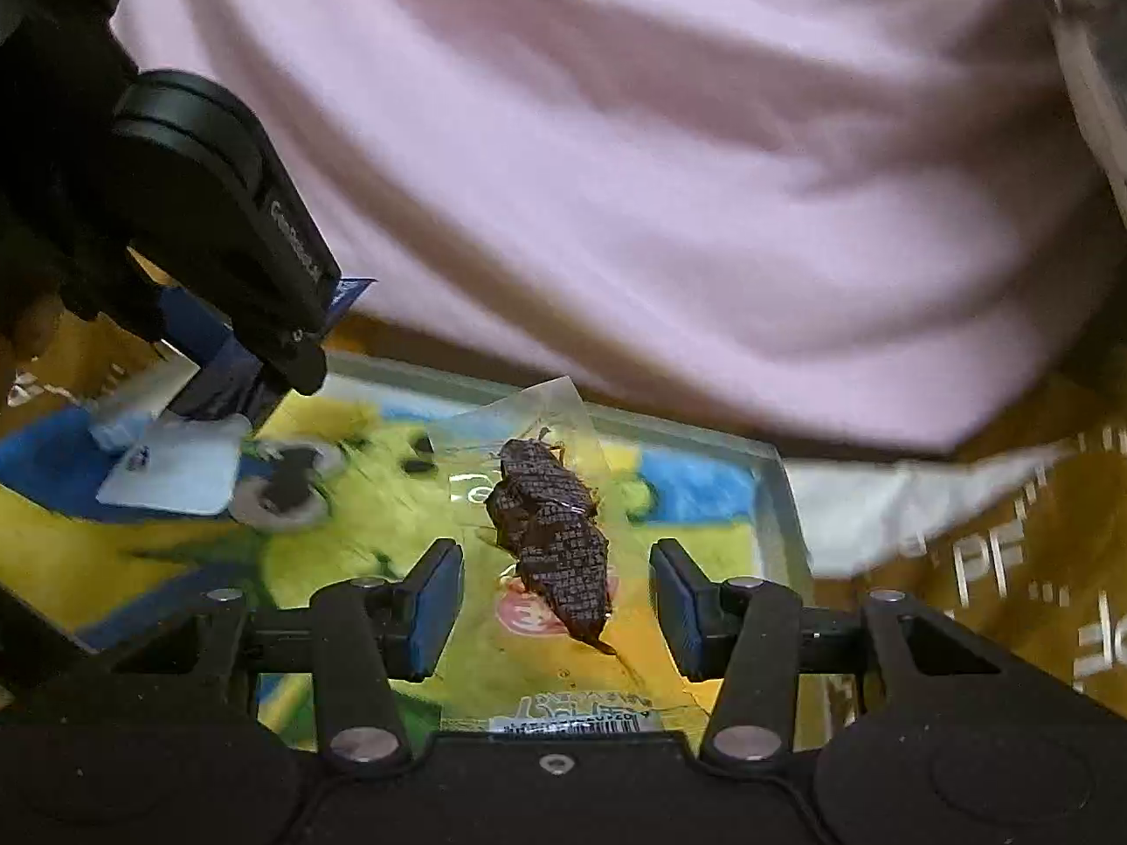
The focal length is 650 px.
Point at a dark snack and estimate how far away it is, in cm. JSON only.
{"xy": [542, 511], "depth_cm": 15.1}
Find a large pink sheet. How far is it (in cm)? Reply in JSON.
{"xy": [682, 105], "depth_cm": 38.7}
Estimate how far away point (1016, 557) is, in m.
0.21
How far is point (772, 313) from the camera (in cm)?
37.5
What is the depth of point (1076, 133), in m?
0.34
